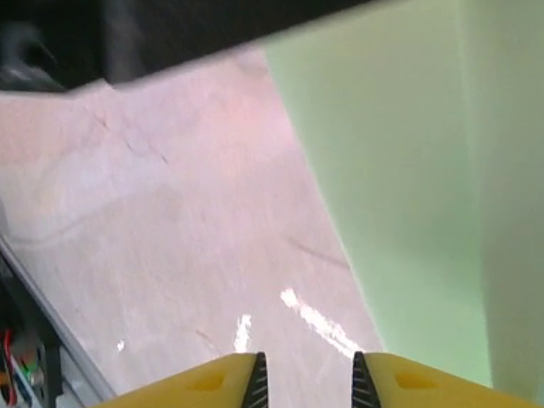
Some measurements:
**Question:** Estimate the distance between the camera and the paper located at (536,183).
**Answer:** approx. 0.099 m

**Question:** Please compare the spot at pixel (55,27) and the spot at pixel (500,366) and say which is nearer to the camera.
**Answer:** the spot at pixel (55,27)

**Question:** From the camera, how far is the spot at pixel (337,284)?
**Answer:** approx. 0.148 m

